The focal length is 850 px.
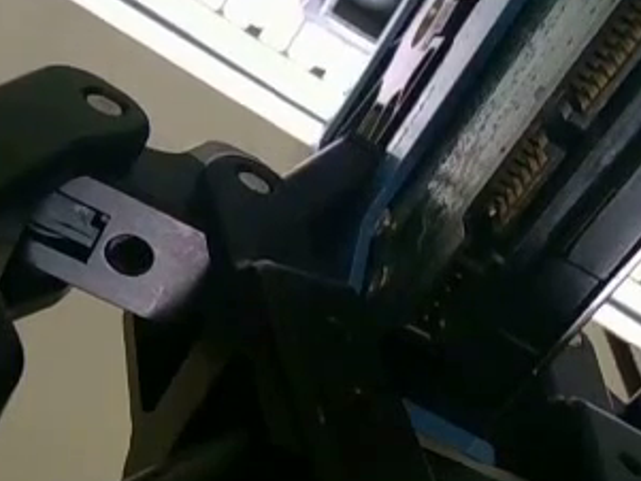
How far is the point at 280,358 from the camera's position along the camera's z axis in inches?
3.34

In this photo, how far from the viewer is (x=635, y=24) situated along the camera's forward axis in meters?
0.098

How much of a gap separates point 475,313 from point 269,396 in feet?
0.132

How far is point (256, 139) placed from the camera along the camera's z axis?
1365 millimetres

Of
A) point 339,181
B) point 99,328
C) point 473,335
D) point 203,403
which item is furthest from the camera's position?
point 99,328

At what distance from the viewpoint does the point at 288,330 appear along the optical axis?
8.9 cm

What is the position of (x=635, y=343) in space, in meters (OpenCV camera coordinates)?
(0.200, 0.066, 0.525)

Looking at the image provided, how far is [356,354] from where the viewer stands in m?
0.092

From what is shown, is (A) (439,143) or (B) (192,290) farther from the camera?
(A) (439,143)

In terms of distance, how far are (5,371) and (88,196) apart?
0.036 m

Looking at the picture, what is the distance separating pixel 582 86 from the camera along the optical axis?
0.102 m

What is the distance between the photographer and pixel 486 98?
0.400 ft

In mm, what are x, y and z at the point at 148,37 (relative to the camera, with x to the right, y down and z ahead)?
(-91, -108, 455)

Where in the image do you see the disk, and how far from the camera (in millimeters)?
[548, 92], 105 millimeters

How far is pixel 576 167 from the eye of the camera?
0.104 metres

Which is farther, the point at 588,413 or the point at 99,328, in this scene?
the point at 99,328

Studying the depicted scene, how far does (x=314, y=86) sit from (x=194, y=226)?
36.1 centimetres

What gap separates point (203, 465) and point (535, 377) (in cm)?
5.3
